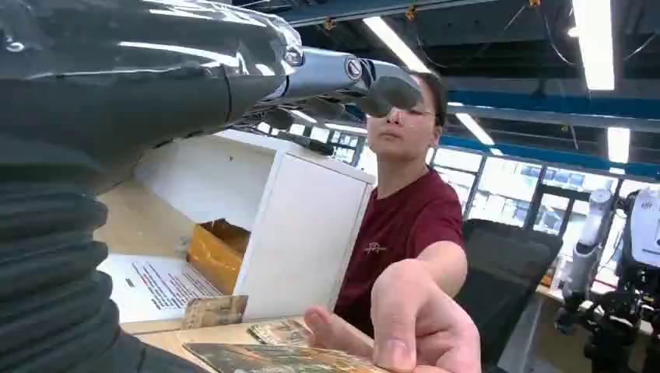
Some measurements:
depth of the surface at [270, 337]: 417 mm
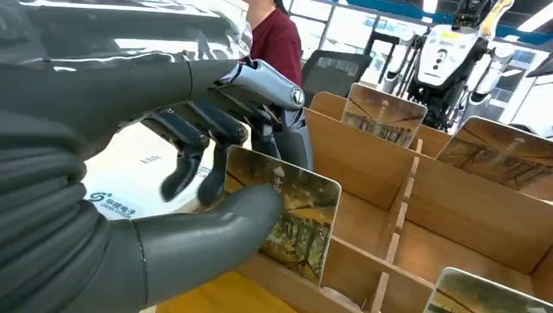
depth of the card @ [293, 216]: 115 mm
